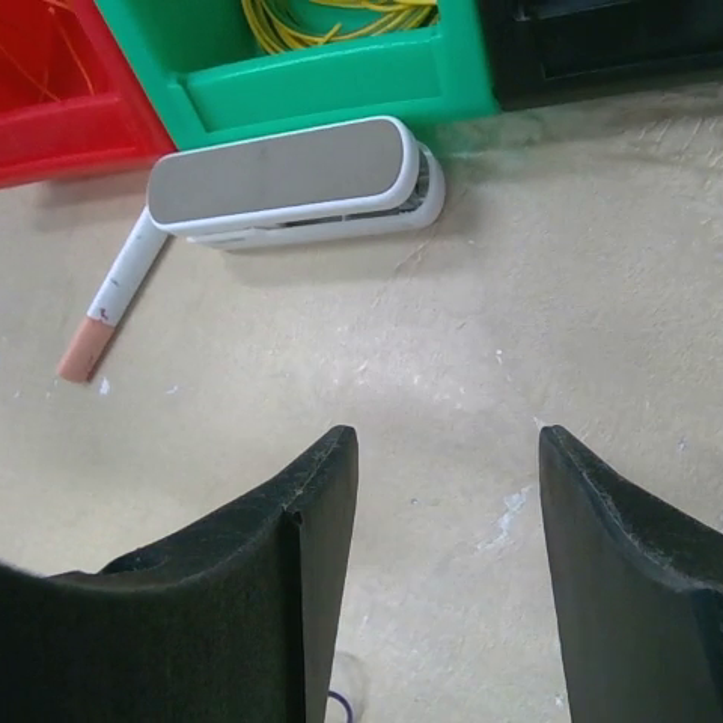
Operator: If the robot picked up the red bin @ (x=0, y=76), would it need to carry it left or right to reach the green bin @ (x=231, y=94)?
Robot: right
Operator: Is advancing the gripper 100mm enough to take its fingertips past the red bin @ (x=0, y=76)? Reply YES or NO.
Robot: NO
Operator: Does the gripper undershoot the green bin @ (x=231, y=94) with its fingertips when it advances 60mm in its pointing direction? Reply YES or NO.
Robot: YES
